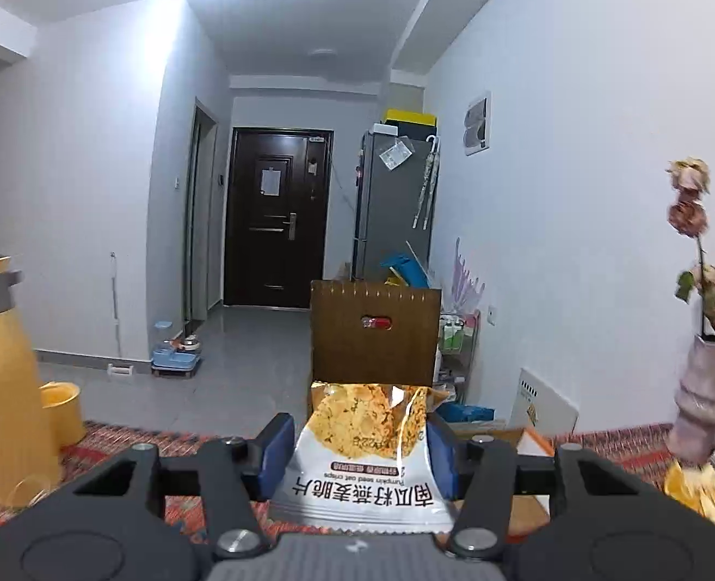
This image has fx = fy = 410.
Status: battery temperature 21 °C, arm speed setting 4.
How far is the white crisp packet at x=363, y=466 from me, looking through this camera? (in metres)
0.12 m
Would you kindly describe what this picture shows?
A gripper with black and blue jaws holds a snack packet above a patterned red rug, with a cardboard box, a tall fridge, a door and a vase of flowers in the room around it.
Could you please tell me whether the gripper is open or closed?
The gripper is partly open, with its jaws held apart around a snack packet.
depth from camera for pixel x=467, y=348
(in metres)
2.13 m
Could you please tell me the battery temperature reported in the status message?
21 °C
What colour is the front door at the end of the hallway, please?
The door is dark brown.
